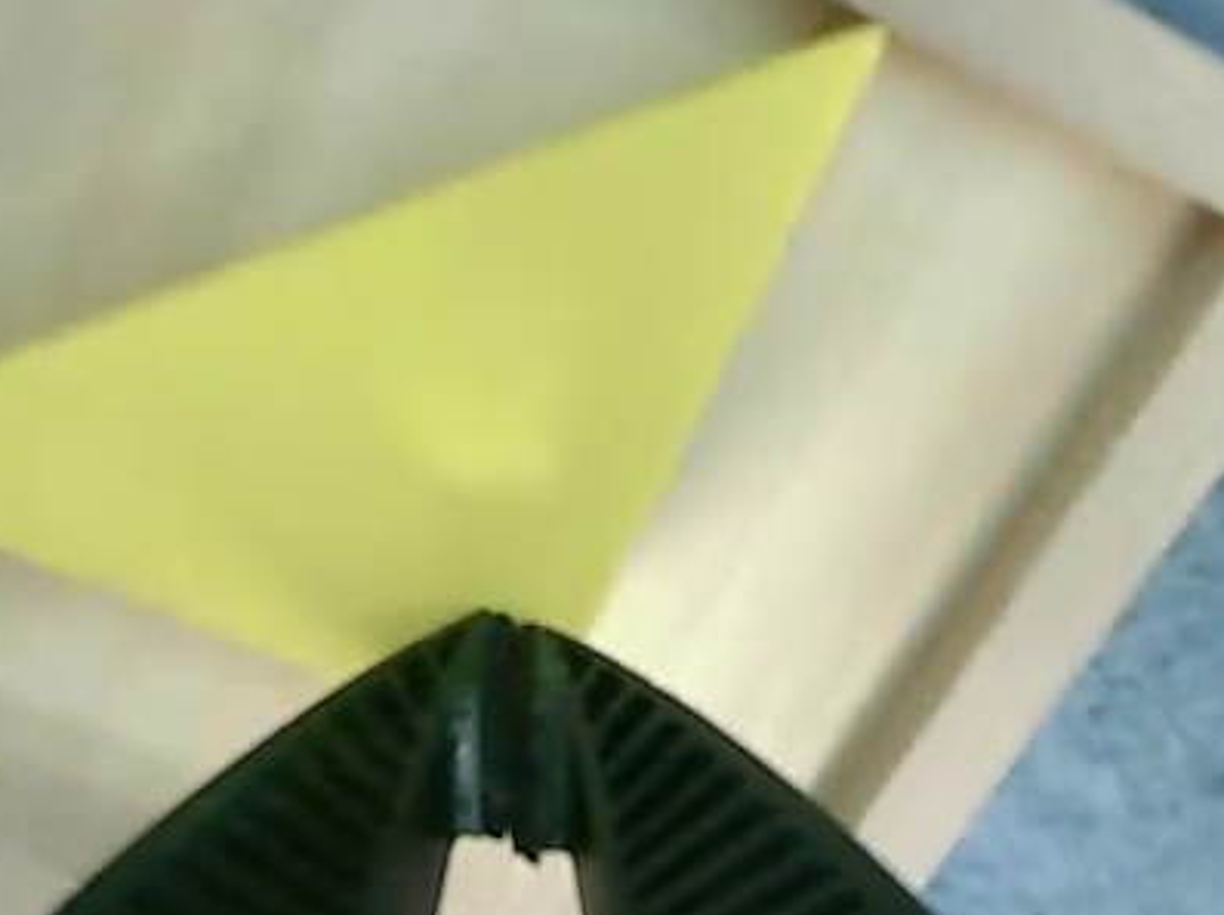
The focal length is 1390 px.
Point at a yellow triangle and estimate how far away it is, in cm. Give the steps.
Position in the image: (390, 398)
Opposite edges: (327, 230), (471, 607)
Size in pixels = sqrt((471 - 327)^2 + (607 - 230)^2) = 404 px
Real size ≈ 3.5 cm
Distance = focal length * real size / size in pixels = 1390 * 3.5 / 404 = 12.0 cm
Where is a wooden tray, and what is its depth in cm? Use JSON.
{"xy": [1111, 429], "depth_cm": 12.0}
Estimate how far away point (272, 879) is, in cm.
8.8
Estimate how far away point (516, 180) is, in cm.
11.1
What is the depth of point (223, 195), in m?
0.119
